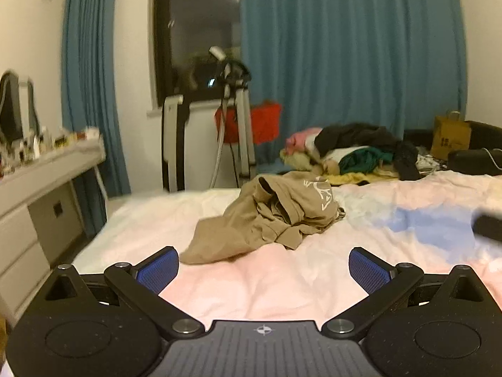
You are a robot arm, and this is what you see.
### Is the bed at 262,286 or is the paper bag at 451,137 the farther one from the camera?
paper bag

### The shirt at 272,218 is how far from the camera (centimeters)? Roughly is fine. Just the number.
51

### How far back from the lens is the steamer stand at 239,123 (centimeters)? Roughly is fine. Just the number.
114

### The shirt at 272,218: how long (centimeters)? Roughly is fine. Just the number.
31

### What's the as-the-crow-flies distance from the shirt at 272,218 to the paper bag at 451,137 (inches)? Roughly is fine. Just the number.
62

